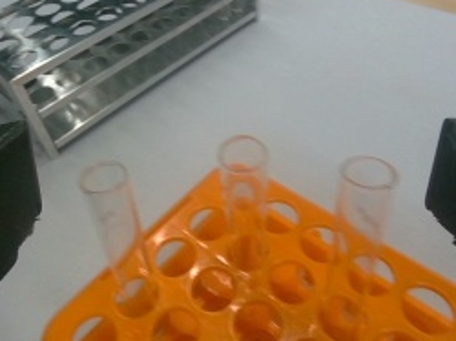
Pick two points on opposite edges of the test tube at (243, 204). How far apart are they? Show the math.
True span ≈ 1.4 cm
Edges: (225, 204), (265, 204)
Apparent span = 265 − 225 = 40 px
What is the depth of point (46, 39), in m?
0.269
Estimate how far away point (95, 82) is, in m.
0.286
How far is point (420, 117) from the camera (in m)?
0.283
